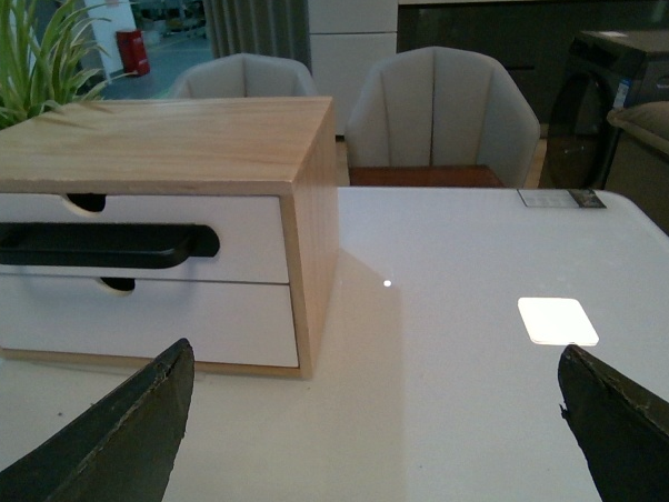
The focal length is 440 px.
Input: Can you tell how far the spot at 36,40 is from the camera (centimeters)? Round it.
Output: around 60 centimeters
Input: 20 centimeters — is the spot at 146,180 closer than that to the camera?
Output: no
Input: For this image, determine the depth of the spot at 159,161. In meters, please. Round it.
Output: around 0.37 meters
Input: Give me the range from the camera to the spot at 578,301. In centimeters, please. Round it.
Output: around 54 centimeters
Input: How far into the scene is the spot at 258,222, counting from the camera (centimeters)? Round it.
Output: around 34 centimeters
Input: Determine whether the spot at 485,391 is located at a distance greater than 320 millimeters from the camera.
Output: yes
